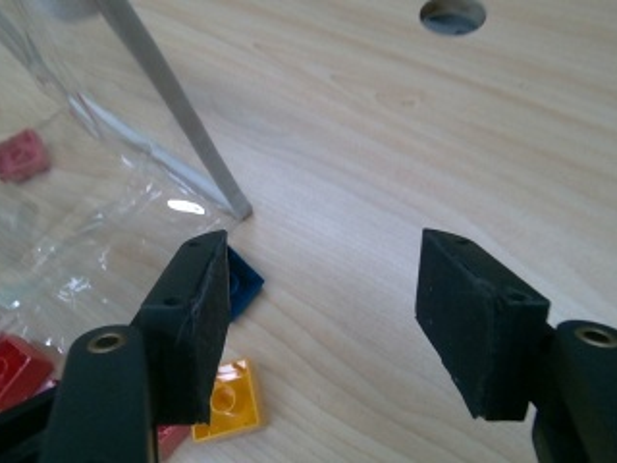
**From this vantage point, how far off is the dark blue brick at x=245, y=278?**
Approximately 23.2 centimetres.

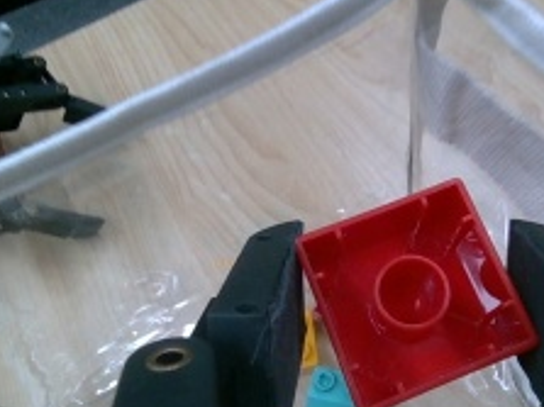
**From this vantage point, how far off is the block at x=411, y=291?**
Approximately 9.4 centimetres.

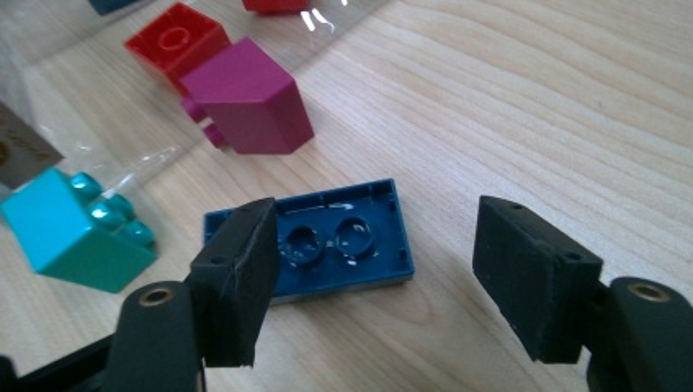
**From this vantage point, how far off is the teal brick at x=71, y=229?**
Approximately 10.1 centimetres.

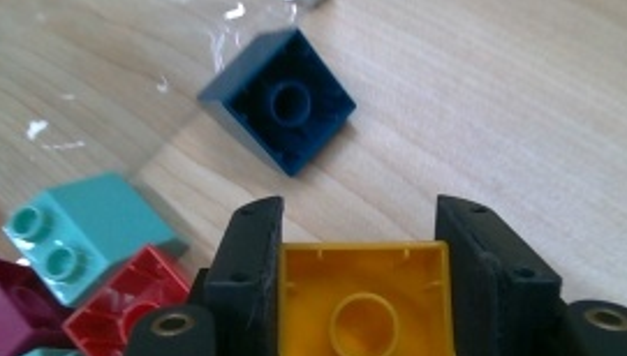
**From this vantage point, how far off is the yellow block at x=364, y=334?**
Approximately 8.8 centimetres.

